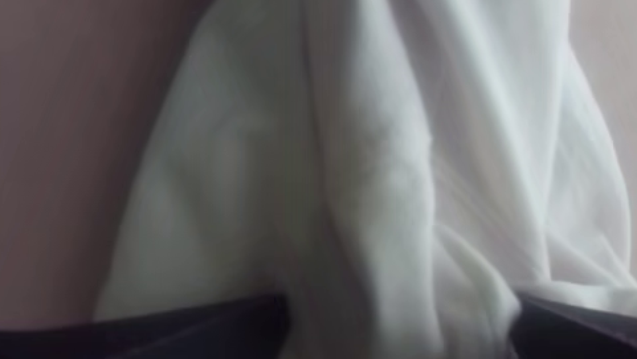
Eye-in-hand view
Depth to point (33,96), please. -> Depth: 144 mm.
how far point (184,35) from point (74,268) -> 90 mm
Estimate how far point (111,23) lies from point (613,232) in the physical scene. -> approx 208 mm
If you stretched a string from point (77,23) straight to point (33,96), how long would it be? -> approx 31 mm
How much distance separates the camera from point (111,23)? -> Somewhere near 150 mm.
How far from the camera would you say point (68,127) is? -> It's roughly 145 mm from the lens.
